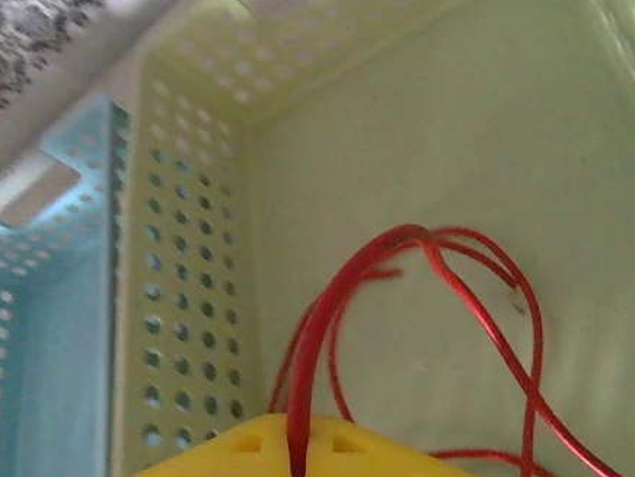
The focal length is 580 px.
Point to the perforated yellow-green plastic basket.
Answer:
(187, 312)

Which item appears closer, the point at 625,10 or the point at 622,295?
the point at 625,10

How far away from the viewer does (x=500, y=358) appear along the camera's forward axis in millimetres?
219

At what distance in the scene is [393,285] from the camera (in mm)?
256

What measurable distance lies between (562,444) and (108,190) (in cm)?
21.8

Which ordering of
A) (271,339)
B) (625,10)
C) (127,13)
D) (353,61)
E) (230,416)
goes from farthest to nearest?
(127,13) > (353,61) > (271,339) > (230,416) > (625,10)

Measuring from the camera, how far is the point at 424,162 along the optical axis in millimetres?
268

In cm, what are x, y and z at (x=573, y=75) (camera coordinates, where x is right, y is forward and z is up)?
(10.5, 24.0, 6.7)

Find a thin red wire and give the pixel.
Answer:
[402, 234]

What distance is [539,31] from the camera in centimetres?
25.5

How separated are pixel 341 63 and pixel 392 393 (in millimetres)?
179

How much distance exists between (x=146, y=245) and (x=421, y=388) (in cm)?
13.3

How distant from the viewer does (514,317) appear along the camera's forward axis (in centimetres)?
22.2

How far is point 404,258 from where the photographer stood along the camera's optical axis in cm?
25.6

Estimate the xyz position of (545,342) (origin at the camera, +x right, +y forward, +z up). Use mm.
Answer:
(83, 212, -38)

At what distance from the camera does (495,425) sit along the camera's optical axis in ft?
0.70

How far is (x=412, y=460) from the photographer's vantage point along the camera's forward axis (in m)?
0.08

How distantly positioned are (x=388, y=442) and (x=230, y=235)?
0.765 ft

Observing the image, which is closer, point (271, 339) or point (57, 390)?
point (271, 339)
